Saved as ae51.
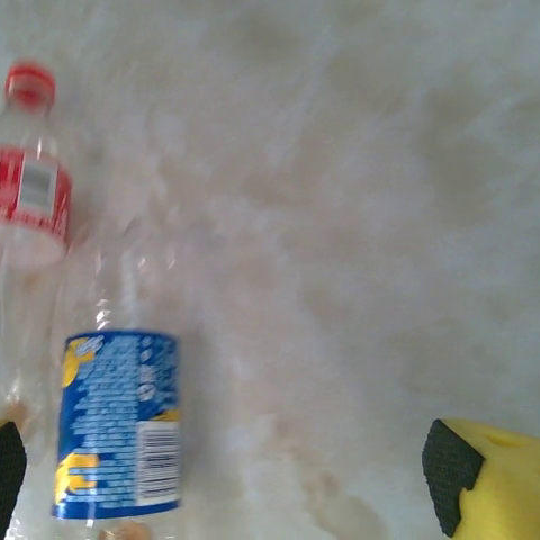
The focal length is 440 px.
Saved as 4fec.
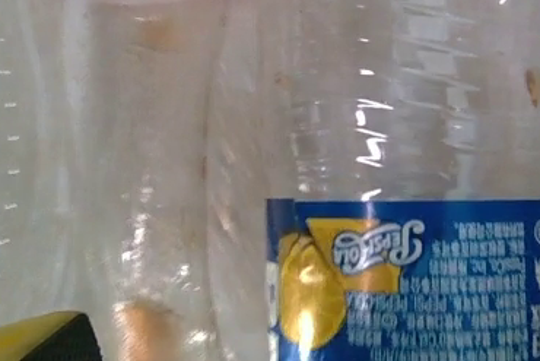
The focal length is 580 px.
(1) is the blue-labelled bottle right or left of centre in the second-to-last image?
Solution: left
